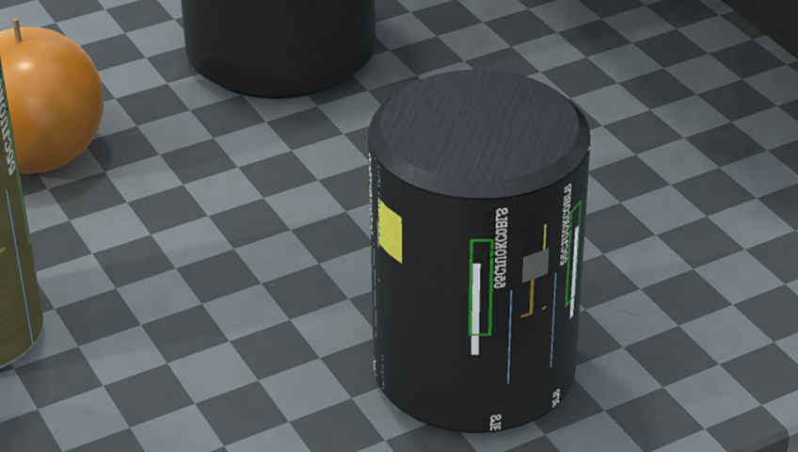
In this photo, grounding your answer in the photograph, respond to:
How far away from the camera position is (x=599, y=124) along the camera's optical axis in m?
0.805

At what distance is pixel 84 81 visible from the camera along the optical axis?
0.757m

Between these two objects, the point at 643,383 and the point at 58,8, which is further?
the point at 58,8

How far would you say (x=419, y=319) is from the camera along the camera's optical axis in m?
0.622

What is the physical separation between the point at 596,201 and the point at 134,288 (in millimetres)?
193

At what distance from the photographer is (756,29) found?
86.8 cm

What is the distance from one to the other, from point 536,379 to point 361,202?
0.152 metres

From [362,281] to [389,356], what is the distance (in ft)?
0.258

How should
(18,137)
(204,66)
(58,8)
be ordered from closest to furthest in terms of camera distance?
(18,137), (204,66), (58,8)

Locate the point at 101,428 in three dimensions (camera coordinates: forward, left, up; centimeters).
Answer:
(65.5, 10.6, -7.2)

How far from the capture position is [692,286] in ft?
2.346

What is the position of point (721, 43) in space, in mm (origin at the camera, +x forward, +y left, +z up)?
(858, -150, 85)

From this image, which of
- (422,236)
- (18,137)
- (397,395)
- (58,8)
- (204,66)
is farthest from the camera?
(58,8)

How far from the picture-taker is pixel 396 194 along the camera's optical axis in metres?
0.598

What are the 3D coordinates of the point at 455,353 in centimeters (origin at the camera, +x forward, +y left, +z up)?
(62.4, -1.9, -4.3)

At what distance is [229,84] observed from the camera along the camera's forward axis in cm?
81.9

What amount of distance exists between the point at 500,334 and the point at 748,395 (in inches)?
4.18

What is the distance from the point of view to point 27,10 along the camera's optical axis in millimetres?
888

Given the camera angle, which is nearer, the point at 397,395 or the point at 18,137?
the point at 397,395

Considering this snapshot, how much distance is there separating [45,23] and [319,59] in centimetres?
15.2

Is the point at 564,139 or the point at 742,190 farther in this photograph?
the point at 742,190

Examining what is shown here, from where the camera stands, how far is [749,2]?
85.1 cm

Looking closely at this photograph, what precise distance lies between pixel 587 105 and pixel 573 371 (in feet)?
0.621
